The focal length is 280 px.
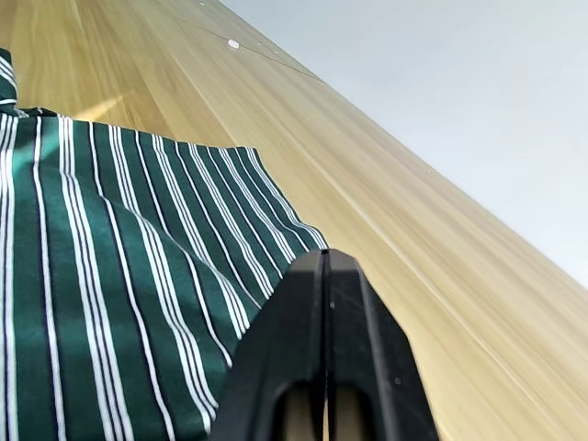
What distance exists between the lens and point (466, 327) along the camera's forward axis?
30.3 cm

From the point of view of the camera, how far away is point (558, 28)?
19.17 inches

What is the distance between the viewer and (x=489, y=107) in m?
0.582

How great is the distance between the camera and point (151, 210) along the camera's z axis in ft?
0.722

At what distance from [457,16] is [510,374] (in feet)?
2.327

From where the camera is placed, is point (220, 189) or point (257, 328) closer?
point (257, 328)

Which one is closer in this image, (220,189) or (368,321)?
(368,321)

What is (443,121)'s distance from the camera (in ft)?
2.130

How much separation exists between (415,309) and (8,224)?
1.064 feet

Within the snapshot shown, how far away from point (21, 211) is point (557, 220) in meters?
0.753

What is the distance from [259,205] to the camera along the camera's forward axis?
29.6 cm

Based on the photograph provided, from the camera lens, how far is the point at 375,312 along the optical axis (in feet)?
0.210

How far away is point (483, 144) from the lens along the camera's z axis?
23.44 inches

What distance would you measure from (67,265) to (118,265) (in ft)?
0.080

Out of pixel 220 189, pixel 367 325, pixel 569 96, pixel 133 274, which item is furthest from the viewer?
pixel 569 96

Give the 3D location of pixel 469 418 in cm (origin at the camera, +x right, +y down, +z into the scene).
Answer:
(12.9, 14.0, 21.3)

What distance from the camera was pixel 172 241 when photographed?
0.201m

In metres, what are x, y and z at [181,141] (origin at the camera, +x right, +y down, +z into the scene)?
(-0.133, -0.104, 0.308)

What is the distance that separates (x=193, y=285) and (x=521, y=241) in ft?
2.181

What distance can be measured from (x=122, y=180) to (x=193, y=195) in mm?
56

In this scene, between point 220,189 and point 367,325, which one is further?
point 220,189

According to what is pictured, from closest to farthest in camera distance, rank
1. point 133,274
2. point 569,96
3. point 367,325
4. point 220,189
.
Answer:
point 367,325 < point 133,274 < point 220,189 < point 569,96

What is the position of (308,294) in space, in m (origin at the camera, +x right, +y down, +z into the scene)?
(0.002, 0.014, 0.068)
